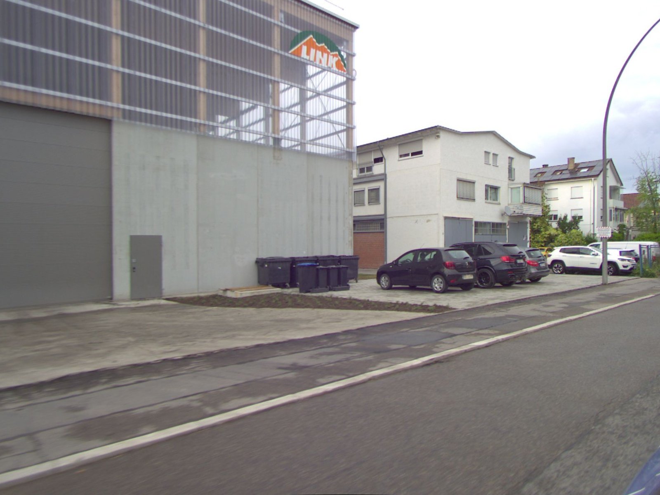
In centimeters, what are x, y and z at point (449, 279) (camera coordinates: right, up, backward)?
(391, -102, -1319)

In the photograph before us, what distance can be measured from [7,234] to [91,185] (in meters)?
2.69

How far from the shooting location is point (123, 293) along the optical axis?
1433 centimetres

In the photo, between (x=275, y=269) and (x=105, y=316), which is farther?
(x=275, y=269)

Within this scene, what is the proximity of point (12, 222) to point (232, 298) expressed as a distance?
6.90m

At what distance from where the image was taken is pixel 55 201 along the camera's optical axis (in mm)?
13364

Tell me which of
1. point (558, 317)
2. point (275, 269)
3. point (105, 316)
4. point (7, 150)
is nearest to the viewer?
point (558, 317)

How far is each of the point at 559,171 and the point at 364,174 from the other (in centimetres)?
3533

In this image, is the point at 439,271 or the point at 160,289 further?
the point at 160,289

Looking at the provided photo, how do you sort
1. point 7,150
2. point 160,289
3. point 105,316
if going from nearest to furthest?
point 105,316 → point 7,150 → point 160,289

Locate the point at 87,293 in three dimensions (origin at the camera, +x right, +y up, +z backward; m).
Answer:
(-8.04, -1.49, -13.92)

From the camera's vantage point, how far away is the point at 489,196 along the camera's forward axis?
107ft

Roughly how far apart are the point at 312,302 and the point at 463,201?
69.3ft

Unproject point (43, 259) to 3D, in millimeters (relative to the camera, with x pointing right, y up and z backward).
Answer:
(-8973, -347, -13194)

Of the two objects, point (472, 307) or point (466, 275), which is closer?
point (472, 307)

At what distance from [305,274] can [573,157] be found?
53042 millimetres

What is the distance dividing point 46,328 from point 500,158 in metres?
32.4

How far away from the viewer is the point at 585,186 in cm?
5016

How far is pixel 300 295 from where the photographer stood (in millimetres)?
14015

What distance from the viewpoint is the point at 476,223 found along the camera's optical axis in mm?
30784

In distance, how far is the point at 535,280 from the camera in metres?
17.3

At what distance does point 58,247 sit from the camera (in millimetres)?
13429

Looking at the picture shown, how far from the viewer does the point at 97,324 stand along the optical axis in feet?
34.0
